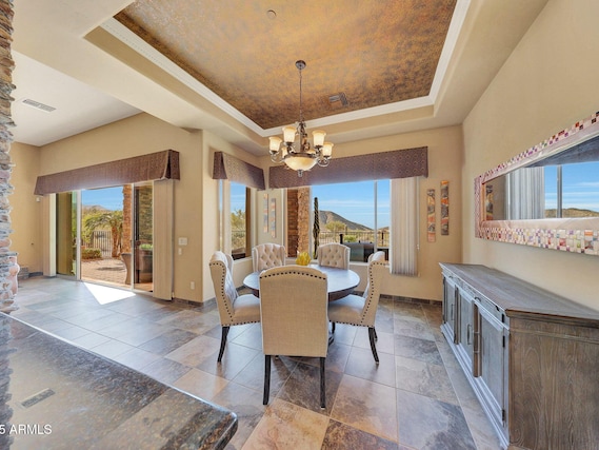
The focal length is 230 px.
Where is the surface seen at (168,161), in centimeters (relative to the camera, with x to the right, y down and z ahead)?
(-208, -102, 389)

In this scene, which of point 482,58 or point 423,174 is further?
point 423,174

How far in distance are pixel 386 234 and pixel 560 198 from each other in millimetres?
3098

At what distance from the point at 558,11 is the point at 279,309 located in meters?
2.77

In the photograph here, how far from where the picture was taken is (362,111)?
3524mm

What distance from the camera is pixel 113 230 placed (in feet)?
23.3

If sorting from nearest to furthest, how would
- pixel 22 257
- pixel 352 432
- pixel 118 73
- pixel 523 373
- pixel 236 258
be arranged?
pixel 523 373, pixel 352 432, pixel 118 73, pixel 236 258, pixel 22 257

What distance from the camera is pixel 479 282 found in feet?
5.79

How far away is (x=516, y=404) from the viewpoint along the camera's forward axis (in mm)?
1208

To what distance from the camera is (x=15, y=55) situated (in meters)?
2.88

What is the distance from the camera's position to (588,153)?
119 cm

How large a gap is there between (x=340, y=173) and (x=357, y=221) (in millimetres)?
1475

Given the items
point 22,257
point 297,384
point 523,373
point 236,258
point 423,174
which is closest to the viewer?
point 523,373

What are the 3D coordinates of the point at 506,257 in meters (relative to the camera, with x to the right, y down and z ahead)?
(1.95, 0.30, 2.05)

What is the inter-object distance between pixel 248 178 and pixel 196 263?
1.76m

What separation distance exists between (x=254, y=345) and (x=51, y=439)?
7.53 ft

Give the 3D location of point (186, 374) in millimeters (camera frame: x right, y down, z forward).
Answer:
(-992, 1334, 2141)

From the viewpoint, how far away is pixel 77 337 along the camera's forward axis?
2.89 metres

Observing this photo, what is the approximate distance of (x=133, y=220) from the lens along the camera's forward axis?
474 cm

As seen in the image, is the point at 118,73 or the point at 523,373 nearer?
the point at 523,373

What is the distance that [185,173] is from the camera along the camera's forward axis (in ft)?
12.9

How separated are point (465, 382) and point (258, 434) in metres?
1.72

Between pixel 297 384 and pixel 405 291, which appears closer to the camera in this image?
pixel 297 384
